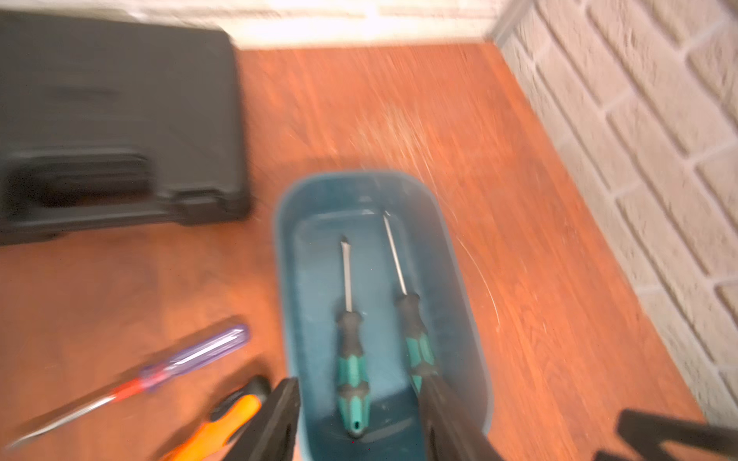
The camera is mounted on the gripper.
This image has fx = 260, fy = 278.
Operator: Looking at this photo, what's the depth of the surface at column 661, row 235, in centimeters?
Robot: 42 cm.
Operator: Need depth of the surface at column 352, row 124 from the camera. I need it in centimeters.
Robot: 37 cm.
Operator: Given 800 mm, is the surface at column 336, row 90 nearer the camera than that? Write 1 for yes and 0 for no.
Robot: 1
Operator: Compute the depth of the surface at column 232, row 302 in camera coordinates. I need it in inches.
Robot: 10 in.
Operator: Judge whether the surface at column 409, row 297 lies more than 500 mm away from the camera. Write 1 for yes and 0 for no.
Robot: 0
